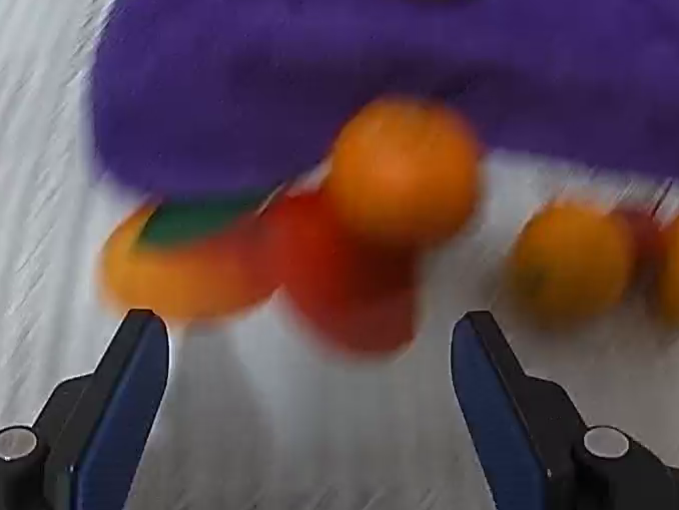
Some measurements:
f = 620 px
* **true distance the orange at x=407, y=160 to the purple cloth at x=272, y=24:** 48 mm
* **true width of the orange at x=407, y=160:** 40 mm
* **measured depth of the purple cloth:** 154 mm
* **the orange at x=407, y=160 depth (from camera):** 150 mm
